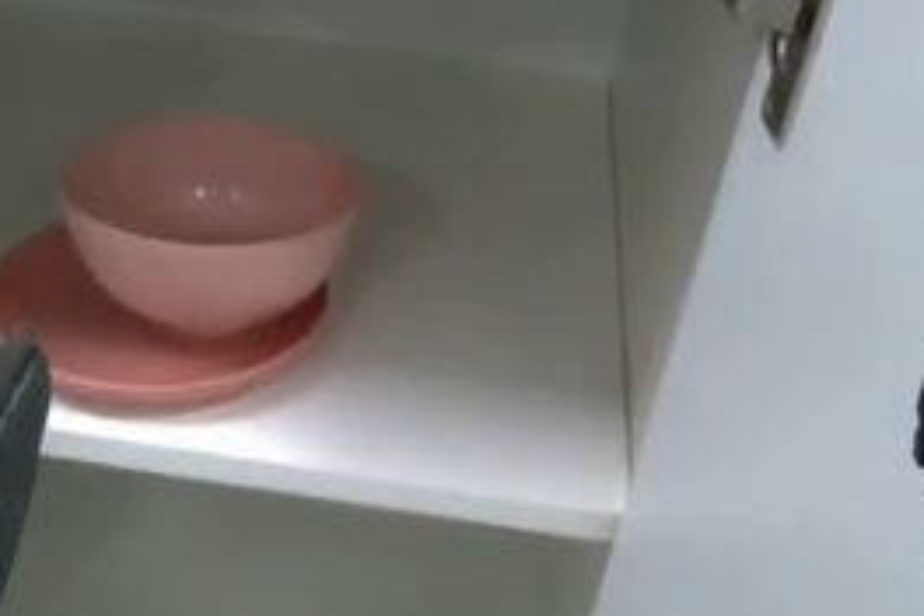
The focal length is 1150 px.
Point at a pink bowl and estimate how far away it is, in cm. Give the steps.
Position in the image: (201, 197)
Endpoints: (63, 189), (338, 258)
Apparent size = √((338 - 63)² + (258 - 189)²) = 284 px
Physical size ≈ 13.6 cm
Depth = focal length × physical size / apparent size = 1150 × 13.6 / 284 = 55.1 cm
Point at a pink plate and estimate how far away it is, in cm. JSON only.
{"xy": [124, 365], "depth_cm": 52.3}
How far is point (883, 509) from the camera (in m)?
0.274
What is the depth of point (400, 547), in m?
0.819
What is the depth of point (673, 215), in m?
0.479
